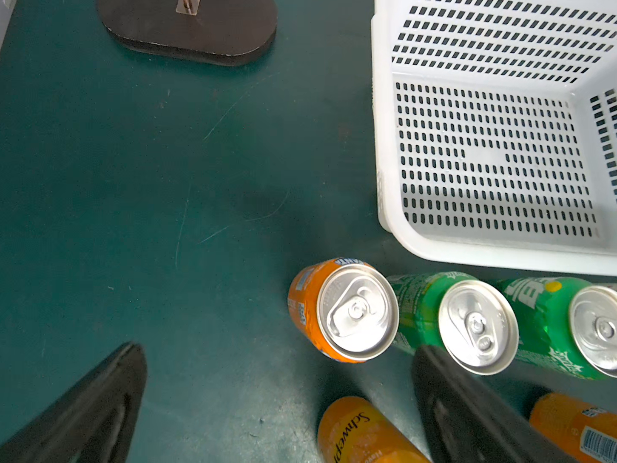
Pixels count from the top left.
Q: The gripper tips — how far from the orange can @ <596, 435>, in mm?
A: 306
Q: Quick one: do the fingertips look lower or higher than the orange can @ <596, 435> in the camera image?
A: higher
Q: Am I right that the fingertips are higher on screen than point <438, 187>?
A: no
